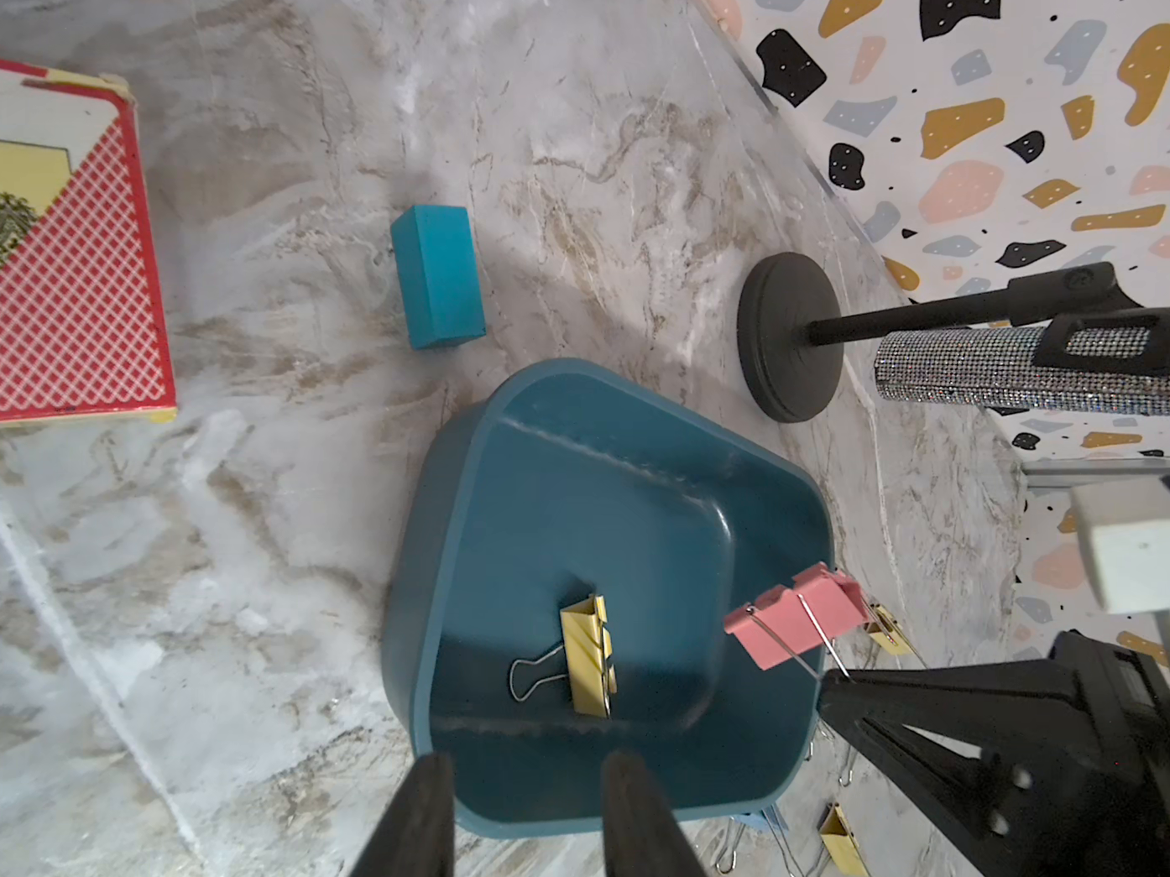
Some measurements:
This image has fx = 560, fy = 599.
Which way, left or right in the camera view, would the pink binder clip need to slide to close the horizontal gap with the small bright teal block located at <439, 278>?
left
If this photo were mirrored left to right, would the pink binder clip end up on the right half?
no
